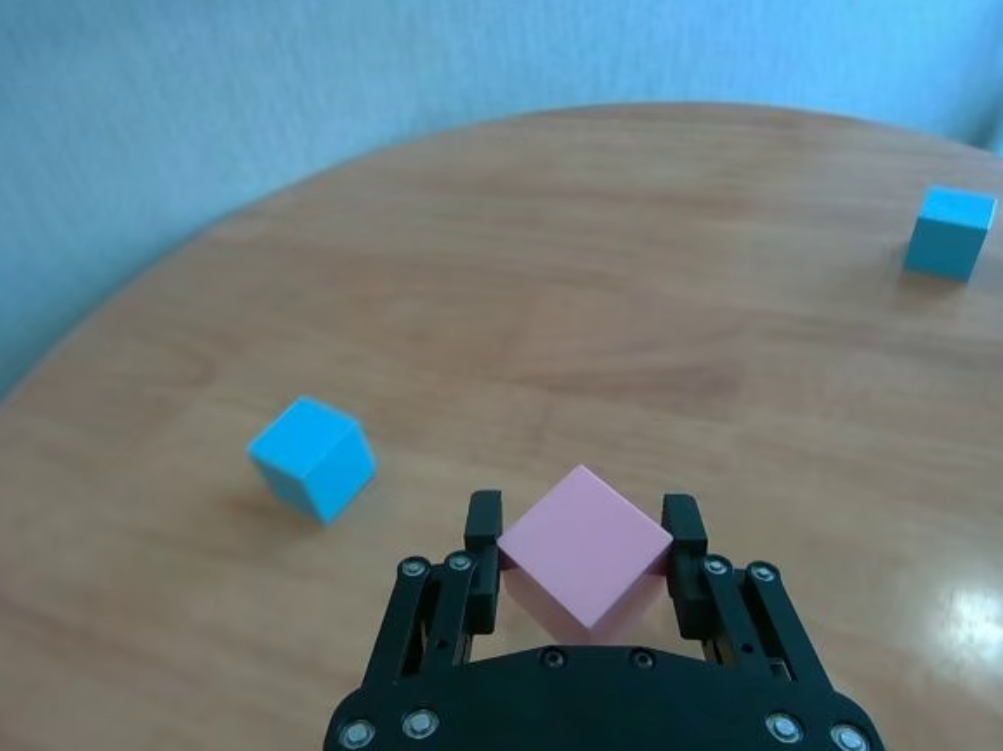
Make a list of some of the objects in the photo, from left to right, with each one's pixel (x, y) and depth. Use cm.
blue cube: [314, 457]; 24.5 cm
blue cube: [948, 236]; 31.4 cm

